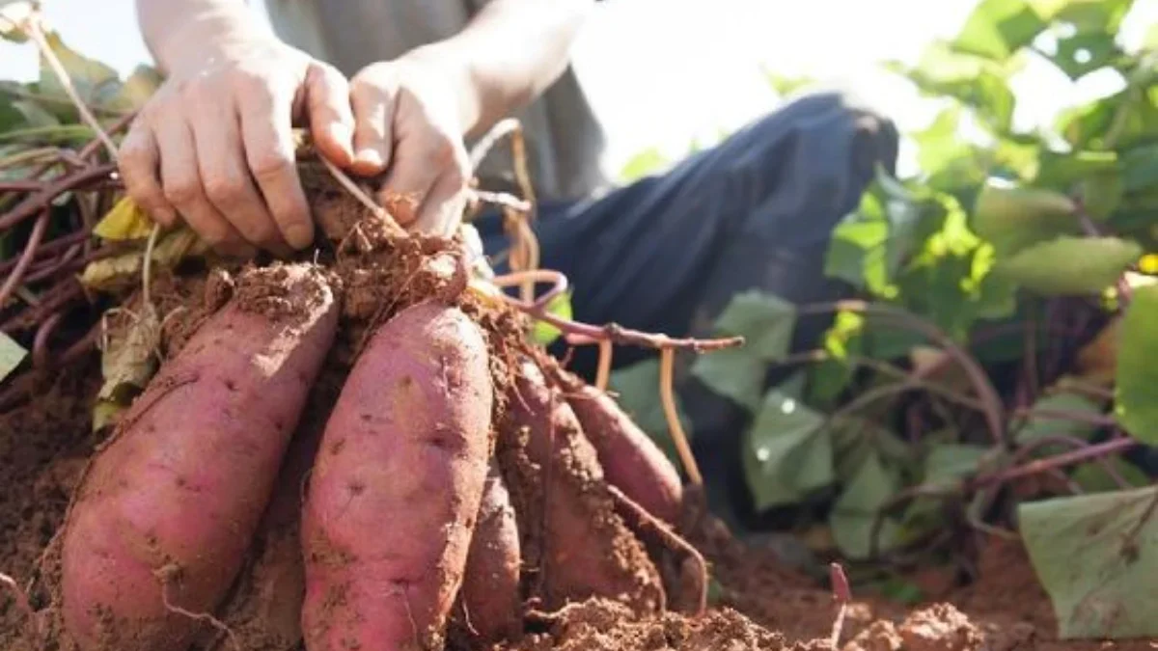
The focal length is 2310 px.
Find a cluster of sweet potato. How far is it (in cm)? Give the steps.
Position in the image: (381, 483)
Edge pixels: (80, 488), (673, 470)
Span in pixels = sqrt((673 - 80)**2 + (488 - 470)**2) = 593 px
Physical span ~ 23.9 cm
Distance from the camera = focal length * physical span / span in pixels = 2310 * 23.9 / 593 = 93.1 cm
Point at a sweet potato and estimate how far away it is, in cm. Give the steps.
Position in the image: (193, 467)
Edge pixels: (93, 647), (308, 265)
Span in pixels = sqrt((308 - 93)**2 + (647 - 265)**2) = 438 px
Physical span ~ 17.5 cm
Distance from the camera = focal length * physical span / span in pixels = 2310 * 17.5 / 438 = 92.3 cm
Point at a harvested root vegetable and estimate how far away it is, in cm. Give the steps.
Position in the image: (569, 506)
Edge pixels: (519, 369), (642, 612)
Span in pixels = sqrt((642 - 519)**2 + (612 - 369)**2) = 272 px
Physical span ~ 12.0 cm
Distance from the camera = focal length * physical span / span in pixels = 2310 * 12.0 / 272 = 101.9 cm
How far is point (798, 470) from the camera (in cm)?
150.5
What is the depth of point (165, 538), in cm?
90.8
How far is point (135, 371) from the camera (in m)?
0.998
